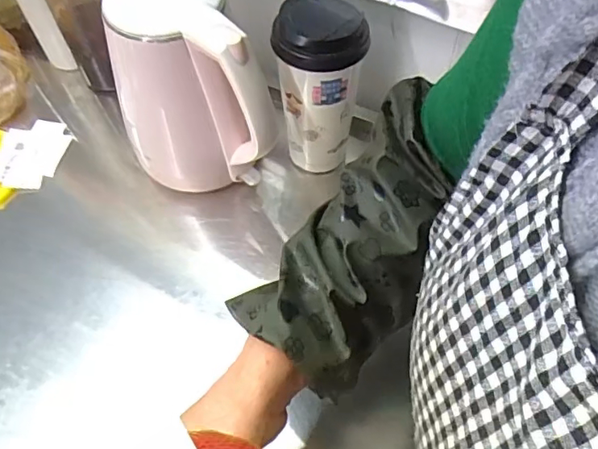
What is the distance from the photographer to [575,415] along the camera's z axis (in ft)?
0.543

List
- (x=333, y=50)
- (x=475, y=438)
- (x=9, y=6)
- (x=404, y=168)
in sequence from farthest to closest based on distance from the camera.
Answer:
1. (x=9, y=6)
2. (x=333, y=50)
3. (x=404, y=168)
4. (x=475, y=438)

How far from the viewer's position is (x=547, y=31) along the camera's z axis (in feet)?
0.637

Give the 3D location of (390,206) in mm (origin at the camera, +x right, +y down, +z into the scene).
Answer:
(65, -12, 375)

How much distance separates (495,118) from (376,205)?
160 mm

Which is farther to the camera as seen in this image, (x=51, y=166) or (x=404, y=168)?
(x=51, y=166)

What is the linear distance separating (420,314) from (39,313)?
0.426 meters

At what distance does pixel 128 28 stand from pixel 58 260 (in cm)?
26.1

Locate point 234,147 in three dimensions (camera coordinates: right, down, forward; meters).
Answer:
(-0.066, -0.080, 0.573)

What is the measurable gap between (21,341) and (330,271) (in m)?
0.342

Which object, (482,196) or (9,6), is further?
(9,6)

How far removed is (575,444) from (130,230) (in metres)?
0.517

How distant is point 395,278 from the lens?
376mm

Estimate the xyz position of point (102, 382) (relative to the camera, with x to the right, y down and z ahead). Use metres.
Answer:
(-0.181, 0.148, 0.516)

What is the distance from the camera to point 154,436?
0.510 metres

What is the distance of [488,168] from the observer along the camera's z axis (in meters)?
0.228

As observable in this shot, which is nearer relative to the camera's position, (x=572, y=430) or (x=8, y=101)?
(x=572, y=430)

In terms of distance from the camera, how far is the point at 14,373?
1.691 feet

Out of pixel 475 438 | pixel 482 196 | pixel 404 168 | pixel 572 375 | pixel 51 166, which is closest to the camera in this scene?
pixel 572 375

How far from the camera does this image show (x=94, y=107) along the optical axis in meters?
0.746

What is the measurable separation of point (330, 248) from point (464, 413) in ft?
0.564

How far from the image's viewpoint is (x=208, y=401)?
33.6 centimetres

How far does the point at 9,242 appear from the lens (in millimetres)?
599
